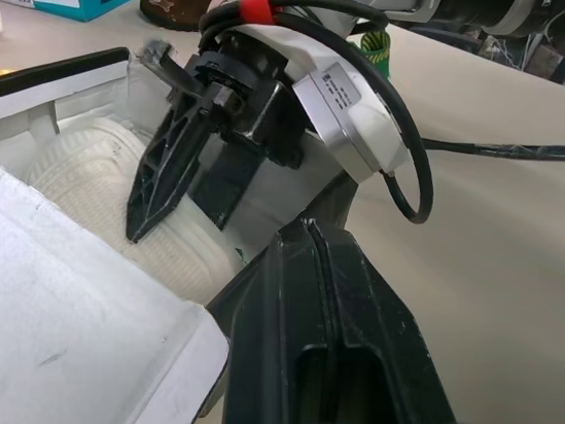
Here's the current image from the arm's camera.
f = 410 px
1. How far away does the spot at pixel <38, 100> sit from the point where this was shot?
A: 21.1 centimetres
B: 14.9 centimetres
A
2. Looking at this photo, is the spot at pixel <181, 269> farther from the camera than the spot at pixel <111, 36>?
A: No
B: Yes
A
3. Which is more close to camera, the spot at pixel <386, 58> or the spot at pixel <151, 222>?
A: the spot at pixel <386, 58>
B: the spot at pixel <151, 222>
B
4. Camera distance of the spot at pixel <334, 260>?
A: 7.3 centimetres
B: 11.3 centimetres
A
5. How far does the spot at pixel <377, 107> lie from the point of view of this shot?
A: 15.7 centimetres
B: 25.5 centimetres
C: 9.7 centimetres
A
